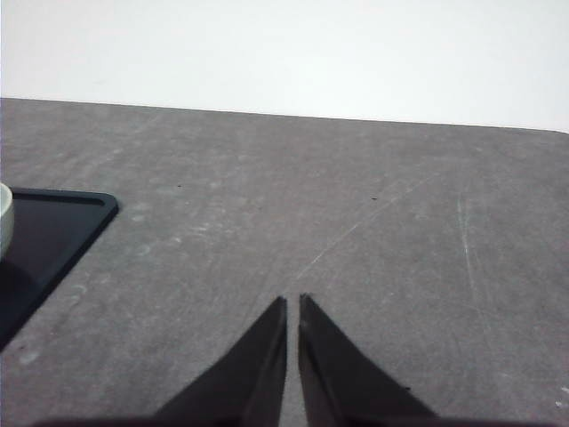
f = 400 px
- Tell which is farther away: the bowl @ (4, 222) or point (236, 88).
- point (236, 88)
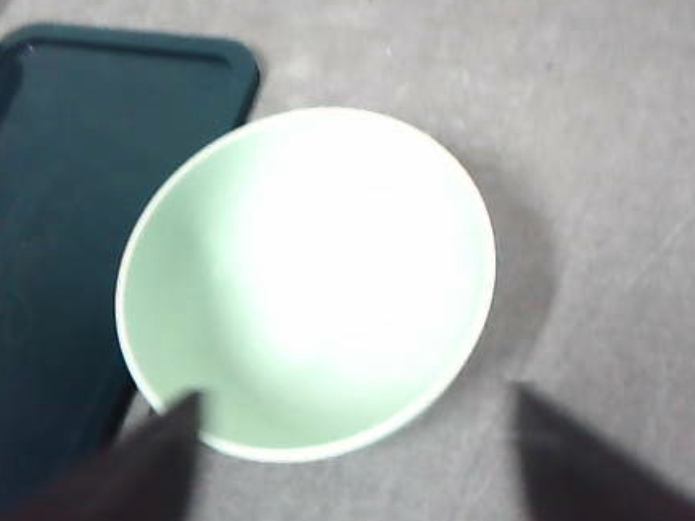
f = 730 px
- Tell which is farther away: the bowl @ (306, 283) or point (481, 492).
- the bowl @ (306, 283)
